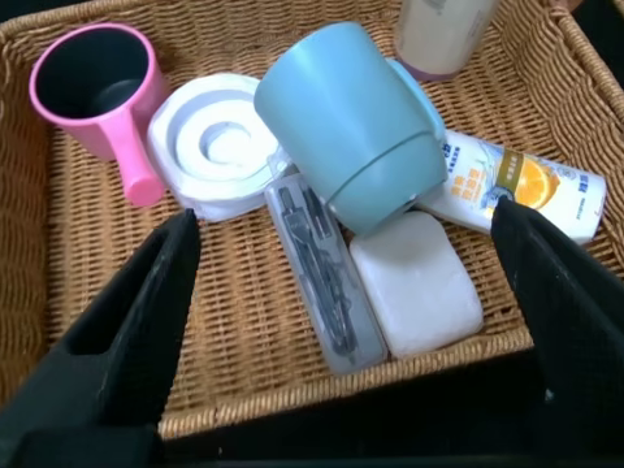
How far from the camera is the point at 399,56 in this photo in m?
0.334

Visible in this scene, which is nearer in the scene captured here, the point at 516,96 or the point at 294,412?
the point at 294,412

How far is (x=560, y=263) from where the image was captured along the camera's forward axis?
94 millimetres

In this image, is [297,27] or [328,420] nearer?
[328,420]

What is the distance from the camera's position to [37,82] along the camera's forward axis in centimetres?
28.7

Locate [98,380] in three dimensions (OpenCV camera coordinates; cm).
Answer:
(-3.5, 2.4, 6.9)

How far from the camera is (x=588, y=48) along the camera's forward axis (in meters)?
0.264

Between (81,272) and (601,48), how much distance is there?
0.447 metres

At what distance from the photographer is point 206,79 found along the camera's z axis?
0.303m

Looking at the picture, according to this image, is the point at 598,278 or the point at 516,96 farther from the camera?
the point at 516,96

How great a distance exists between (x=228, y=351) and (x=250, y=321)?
0.91 inches

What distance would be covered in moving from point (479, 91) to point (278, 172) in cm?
18.1

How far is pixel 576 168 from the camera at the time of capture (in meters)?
0.290

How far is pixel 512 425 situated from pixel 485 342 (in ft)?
0.270

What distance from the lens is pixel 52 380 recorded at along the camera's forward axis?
7.0 centimetres

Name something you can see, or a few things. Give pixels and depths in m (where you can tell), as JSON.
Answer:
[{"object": "teal mug", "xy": [352, 117], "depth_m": 0.198}, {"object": "white lid", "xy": [216, 130], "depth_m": 0.298}, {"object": "clear case", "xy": [320, 273]}]

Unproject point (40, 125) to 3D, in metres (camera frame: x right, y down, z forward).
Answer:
(-0.211, -0.085, 0.324)

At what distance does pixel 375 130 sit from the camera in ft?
0.645
